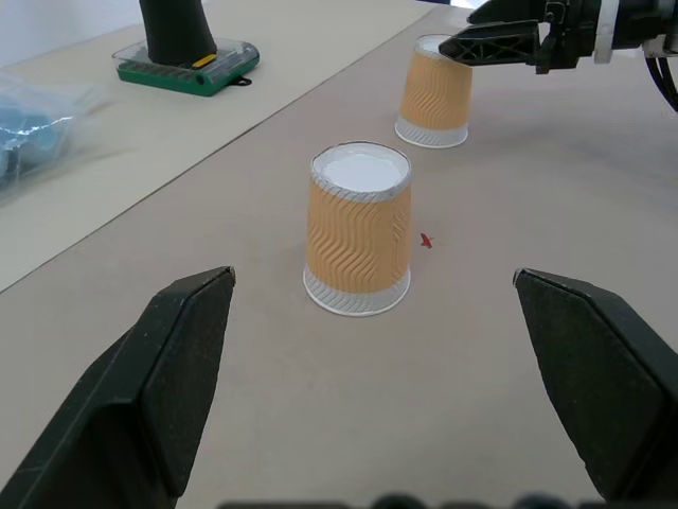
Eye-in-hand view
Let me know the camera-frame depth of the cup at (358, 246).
0.218 metres
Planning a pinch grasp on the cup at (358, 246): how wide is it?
0.056 metres
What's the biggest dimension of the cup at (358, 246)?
0.100 metres
